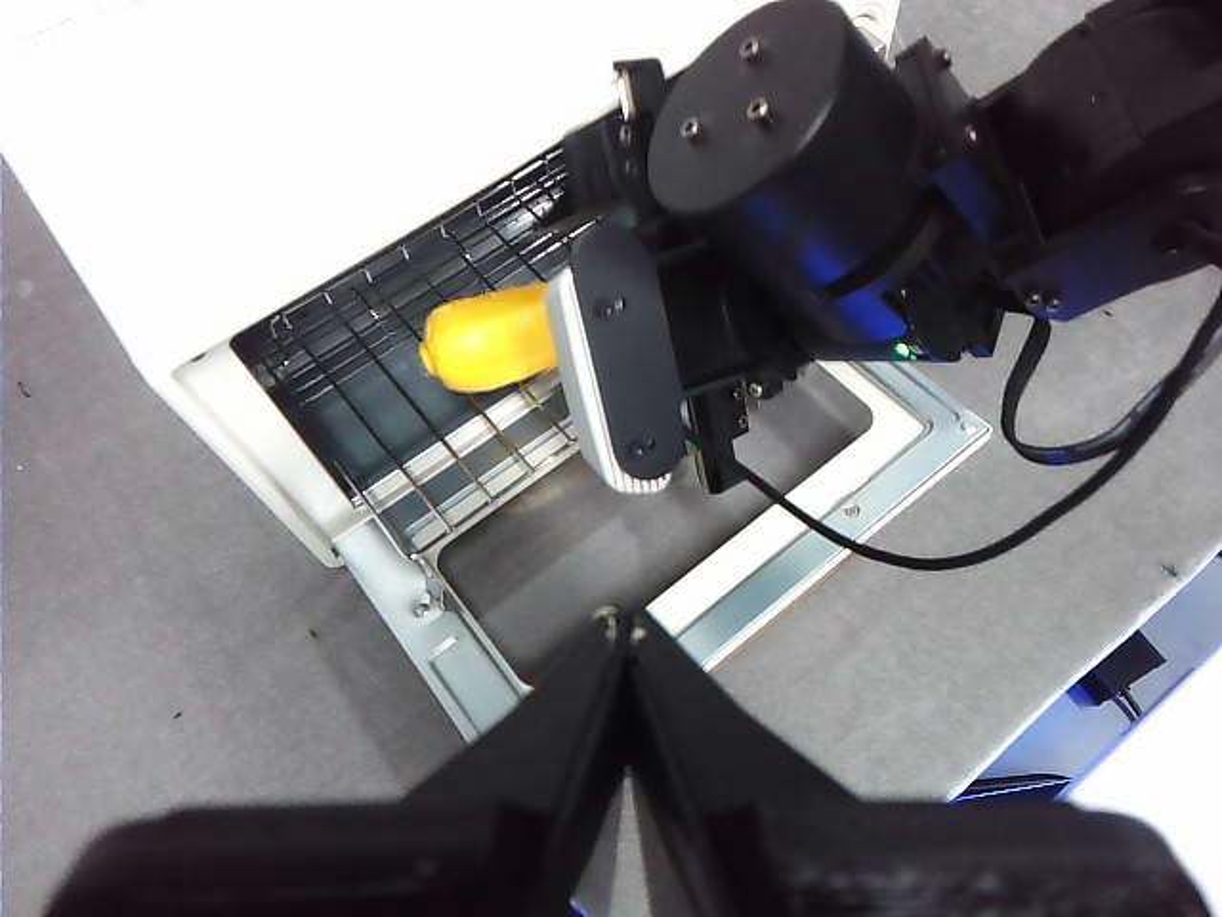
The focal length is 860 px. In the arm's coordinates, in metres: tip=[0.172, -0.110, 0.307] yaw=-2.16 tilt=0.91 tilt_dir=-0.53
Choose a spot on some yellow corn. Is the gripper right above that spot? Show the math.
Yellow corn: at (482, 342)
Spot straight below the gripper: (680, 886)
Error right in the picture ≈ -0.069 m
Error up in the picture ≈ 0.182 m
Picture right, in the arm's axes = (cos(yaw), sin(yaw)) = (cos(-2.16), sin(-2.16)) = (-0.556, -0.831)
Picture up, in the arm's axes = (-sin(yaw), cos(yaw)) = (0.831, -0.556)
Move = error right × picture right + error up × picture up = -0.069 × (-0.556, -0.831) + 0.182 × (0.831, -0.556) = (0.190, -0.044) m
Target = tip + move = (0.172, -0.110) + (0.190, -0.044) = (0.362, -0.154) m
Distance to move = √(0.190² + (-0.044)²) = 0.195 m
Lined up (within 0.02 m)? 0.195 ≥ 0.02, so no
